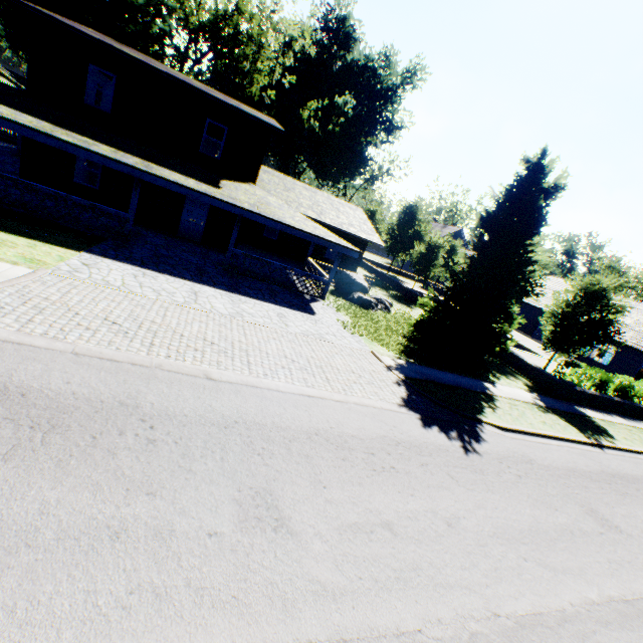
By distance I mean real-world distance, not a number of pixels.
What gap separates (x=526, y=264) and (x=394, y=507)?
13.4 meters

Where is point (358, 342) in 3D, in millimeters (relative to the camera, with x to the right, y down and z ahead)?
(1417, 796, 12422)

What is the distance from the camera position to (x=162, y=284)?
33.9ft

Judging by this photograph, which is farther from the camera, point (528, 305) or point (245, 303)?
point (528, 305)

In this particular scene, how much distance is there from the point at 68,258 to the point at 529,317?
146 ft

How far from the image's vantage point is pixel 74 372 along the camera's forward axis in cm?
536

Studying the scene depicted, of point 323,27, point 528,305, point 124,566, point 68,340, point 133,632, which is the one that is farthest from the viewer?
point 323,27

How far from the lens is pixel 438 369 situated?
501 inches

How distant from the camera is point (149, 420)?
197 inches

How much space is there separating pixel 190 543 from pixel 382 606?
7.72ft

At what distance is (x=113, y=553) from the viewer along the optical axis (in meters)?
3.27

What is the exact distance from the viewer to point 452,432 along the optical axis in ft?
27.6

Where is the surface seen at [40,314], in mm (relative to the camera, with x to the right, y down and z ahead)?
(-5599, -130, 6410)

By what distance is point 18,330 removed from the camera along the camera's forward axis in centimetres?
579

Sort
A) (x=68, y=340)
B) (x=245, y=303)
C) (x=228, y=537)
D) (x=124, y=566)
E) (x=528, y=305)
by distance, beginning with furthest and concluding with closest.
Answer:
(x=528, y=305), (x=245, y=303), (x=68, y=340), (x=228, y=537), (x=124, y=566)

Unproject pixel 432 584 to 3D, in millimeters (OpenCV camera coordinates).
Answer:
(1472, 3483, 4262)

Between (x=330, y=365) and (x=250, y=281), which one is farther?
(x=250, y=281)

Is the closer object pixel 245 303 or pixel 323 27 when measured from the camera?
pixel 245 303

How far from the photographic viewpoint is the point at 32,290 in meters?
7.07

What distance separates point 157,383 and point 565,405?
17118 mm

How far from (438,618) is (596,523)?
18.5ft

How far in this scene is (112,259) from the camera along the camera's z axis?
35.2 ft

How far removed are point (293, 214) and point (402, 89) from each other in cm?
5835
